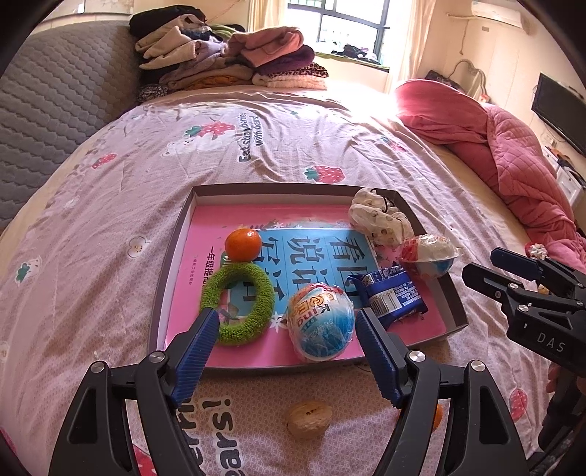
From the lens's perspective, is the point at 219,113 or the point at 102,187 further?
the point at 219,113

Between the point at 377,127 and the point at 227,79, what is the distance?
2.577ft

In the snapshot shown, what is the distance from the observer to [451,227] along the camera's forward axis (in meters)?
0.32

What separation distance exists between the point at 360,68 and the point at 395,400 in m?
3.03

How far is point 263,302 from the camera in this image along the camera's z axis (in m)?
0.19

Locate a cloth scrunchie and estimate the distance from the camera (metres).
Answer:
(377, 216), 0.233 metres

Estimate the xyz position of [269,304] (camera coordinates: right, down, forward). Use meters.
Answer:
(-0.017, 0.045, 0.187)

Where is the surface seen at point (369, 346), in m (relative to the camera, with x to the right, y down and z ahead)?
(0.037, 0.044, 0.093)

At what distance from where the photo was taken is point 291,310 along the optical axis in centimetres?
16.6

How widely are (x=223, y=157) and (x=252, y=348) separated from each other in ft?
1.07

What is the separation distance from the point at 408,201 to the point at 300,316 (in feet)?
1.03

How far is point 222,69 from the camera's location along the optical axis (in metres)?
0.81

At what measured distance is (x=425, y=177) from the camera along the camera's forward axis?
422 millimetres

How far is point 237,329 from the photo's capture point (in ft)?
0.56

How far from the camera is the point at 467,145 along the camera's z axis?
529mm

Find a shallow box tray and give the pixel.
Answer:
(172, 253)

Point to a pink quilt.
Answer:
[513,147]

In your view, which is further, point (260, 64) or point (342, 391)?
point (260, 64)

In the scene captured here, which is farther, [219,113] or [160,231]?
[219,113]

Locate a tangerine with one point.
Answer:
(243, 244)

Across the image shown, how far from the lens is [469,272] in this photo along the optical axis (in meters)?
0.13

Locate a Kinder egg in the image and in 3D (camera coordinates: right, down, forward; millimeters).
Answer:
(321, 322), at (21, 47, 144)

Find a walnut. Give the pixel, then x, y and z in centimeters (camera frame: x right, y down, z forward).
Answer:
[310,419], at (1.4, 11.7, 12.4)
